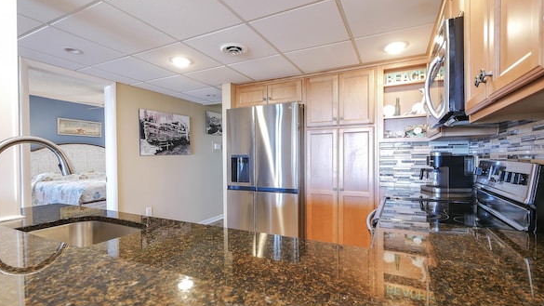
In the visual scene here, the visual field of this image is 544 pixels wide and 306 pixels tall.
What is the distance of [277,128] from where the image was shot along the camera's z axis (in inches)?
109

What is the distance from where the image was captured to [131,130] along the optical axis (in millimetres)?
3288

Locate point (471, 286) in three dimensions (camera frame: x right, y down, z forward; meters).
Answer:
(0.41, 0.28, 0.53)

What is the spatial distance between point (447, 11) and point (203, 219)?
412 cm

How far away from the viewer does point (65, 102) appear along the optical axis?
5.62m

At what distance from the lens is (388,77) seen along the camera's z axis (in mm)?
2588

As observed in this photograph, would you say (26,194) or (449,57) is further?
(26,194)

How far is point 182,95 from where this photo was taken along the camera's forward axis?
3812 millimetres

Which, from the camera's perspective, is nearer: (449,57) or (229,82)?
(449,57)

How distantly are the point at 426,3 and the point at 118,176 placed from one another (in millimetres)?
3413

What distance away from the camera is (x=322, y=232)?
108 inches

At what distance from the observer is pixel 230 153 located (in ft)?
10.1

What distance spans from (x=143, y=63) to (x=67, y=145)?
4471 mm

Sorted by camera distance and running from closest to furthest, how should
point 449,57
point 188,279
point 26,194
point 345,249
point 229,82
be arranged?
point 188,279, point 345,249, point 449,57, point 26,194, point 229,82

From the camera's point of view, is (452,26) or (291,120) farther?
(291,120)

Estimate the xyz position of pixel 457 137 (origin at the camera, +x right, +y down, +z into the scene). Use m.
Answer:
(1.28, -0.11, 1.79)

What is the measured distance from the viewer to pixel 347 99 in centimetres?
268

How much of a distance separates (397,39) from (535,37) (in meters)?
1.64

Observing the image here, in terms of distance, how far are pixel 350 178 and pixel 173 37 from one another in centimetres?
205

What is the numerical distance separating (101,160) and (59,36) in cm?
486

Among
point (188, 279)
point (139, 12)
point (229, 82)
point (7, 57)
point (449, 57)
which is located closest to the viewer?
point (188, 279)

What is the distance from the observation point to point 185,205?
4.02m

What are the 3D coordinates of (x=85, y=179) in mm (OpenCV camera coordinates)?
(-3843, 537, 5234)
